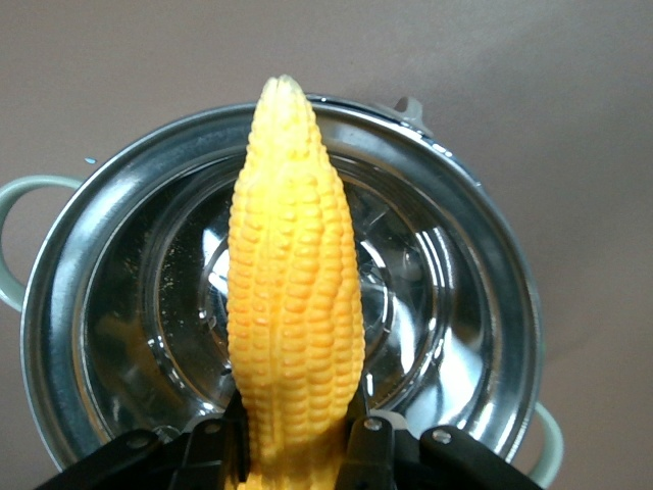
[request] The spot at pixel 259,65 or the spot at pixel 218,181, which one's closer?
[reply] The spot at pixel 218,181
[request] Locate the pot with one point.
[reply] 459,286
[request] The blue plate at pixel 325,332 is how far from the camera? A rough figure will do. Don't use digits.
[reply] Not found
[request] Can you tell how far the corn at pixel 296,296 is from the camera? A rough figure will do. Don't use digits.
[reply] Twelve centimetres
